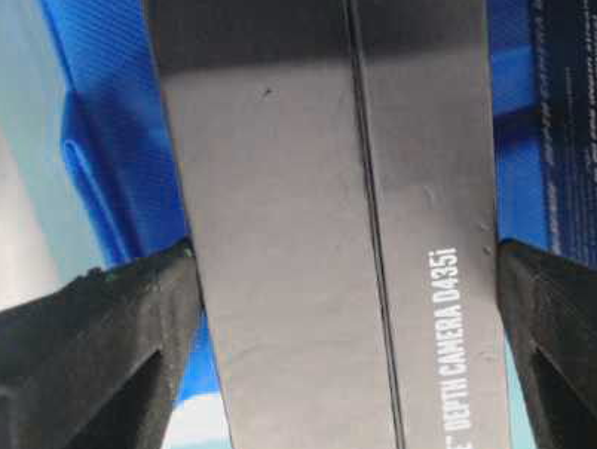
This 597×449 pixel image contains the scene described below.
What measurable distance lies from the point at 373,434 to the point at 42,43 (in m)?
0.097

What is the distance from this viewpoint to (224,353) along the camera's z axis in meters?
0.158

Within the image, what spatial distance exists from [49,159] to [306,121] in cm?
6.4

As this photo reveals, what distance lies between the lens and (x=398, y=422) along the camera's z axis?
165mm

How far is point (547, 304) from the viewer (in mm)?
132

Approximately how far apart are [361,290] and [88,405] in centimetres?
5.5

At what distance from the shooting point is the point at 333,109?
0.139m

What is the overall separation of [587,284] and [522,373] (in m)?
0.024

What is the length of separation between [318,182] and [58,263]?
0.062 meters

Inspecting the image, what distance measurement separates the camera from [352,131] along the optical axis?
0.461 feet

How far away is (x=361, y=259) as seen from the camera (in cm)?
15.1

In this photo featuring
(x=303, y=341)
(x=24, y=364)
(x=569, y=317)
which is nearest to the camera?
(x=24, y=364)

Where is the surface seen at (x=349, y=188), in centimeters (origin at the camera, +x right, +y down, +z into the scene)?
(0.8, -0.6, 14.5)

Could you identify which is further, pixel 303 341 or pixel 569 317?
pixel 303 341

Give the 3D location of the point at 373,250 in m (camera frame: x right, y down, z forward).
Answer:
(0.012, 0.004, 0.150)

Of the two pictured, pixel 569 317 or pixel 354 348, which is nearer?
pixel 569 317

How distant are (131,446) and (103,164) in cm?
7.7

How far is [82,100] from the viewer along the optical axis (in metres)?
0.194

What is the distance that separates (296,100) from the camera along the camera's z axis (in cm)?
13.8

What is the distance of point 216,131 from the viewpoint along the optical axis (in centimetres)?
14.0

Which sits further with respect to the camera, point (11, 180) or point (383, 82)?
point (11, 180)

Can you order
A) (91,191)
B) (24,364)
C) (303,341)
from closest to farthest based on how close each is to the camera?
1. (24,364)
2. (303,341)
3. (91,191)

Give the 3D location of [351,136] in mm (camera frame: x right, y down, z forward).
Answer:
(8, -13, 141)
